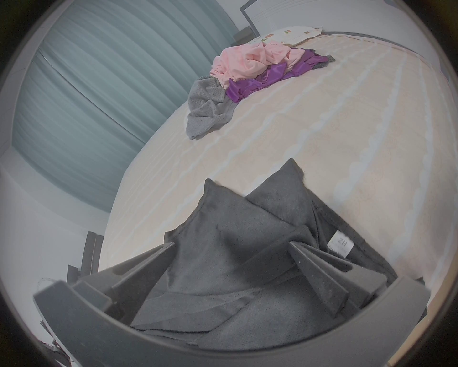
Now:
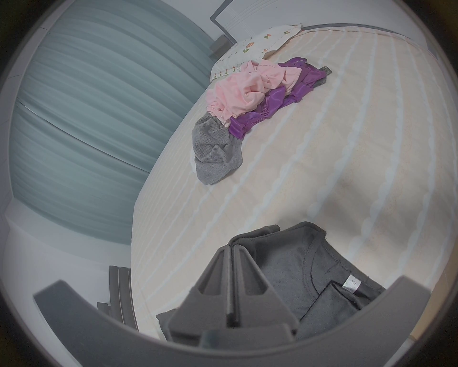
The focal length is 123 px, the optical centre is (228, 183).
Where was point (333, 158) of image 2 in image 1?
[320, 111]
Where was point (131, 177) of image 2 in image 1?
[128, 145]
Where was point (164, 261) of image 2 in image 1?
[133, 216]
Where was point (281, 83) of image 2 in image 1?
[283, 59]
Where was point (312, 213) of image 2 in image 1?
[290, 153]
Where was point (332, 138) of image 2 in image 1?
[321, 98]
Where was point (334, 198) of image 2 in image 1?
[317, 141]
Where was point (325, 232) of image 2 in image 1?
[303, 173]
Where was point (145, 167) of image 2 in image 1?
[143, 137]
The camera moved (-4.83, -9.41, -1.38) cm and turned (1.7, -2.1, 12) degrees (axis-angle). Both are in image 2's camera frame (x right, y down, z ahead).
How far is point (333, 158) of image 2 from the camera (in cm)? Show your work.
In image 1: (320, 111)
Lens distortion: too large to triangulate
Depth by eye: about 16.0 cm
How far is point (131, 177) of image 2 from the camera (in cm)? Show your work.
In image 1: (128, 145)
Lens distortion: too large to triangulate
Depth by eye: about 128.2 cm
